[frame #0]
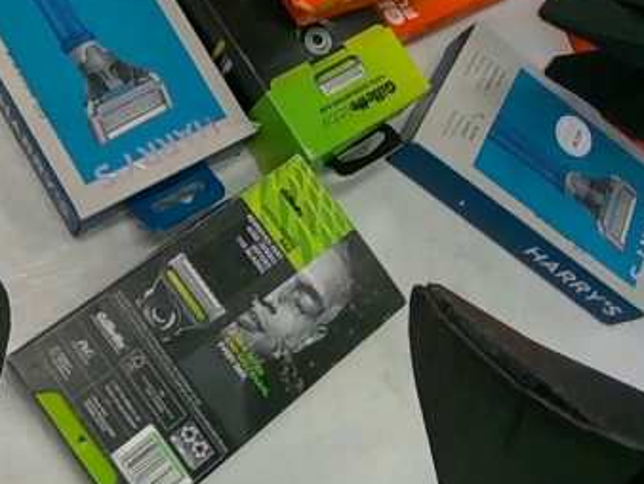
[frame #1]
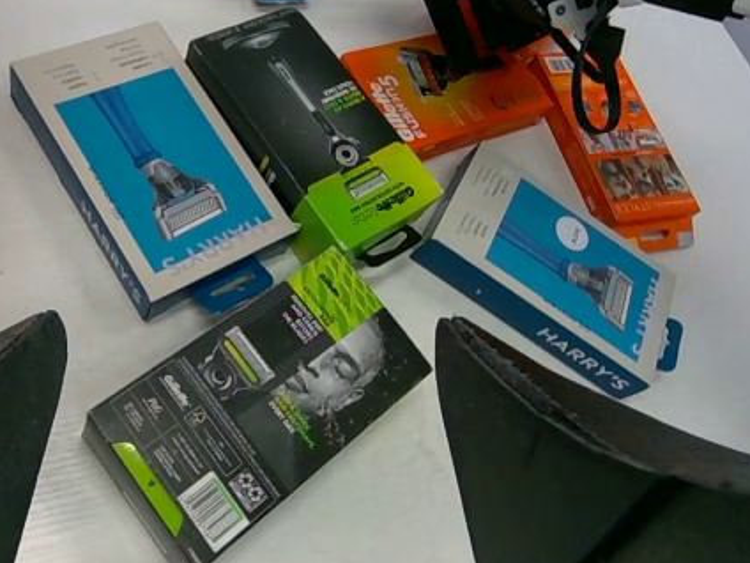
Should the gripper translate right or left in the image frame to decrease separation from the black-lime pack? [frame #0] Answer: left
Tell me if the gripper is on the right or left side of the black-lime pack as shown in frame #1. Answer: right
